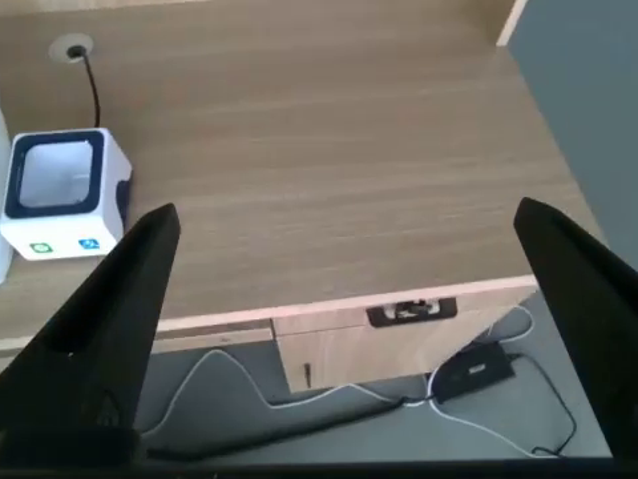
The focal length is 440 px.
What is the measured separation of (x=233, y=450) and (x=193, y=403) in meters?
0.15

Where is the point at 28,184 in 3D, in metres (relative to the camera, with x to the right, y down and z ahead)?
(-0.283, -0.054, 0.413)

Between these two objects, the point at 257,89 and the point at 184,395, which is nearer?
the point at 257,89

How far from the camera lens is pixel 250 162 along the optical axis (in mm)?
521

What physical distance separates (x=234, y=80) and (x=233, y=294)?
0.31 metres

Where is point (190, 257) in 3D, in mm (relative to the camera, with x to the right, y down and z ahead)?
(-136, 19, 457)

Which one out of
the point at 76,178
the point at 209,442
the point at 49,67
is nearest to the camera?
the point at 76,178

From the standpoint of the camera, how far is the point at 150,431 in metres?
1.01

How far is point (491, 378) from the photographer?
1162 millimetres

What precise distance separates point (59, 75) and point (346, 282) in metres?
0.48

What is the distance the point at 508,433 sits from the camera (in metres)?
1.12

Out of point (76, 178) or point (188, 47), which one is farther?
point (188, 47)

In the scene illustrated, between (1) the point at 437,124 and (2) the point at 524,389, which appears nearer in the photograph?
(1) the point at 437,124

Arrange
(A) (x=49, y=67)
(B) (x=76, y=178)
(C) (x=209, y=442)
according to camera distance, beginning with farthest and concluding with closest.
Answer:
1. (C) (x=209, y=442)
2. (A) (x=49, y=67)
3. (B) (x=76, y=178)

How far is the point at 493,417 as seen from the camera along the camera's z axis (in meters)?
1.13

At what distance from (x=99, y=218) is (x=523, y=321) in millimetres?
1188

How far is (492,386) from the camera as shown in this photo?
1.16 m

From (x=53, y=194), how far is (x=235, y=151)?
0.674ft

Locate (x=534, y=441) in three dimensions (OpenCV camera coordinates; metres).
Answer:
(0.560, 0.521, 1.118)

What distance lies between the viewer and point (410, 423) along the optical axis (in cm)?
110.3

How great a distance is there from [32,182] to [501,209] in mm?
505

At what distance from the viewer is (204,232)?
0.47 m

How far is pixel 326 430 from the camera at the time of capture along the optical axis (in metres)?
1.08
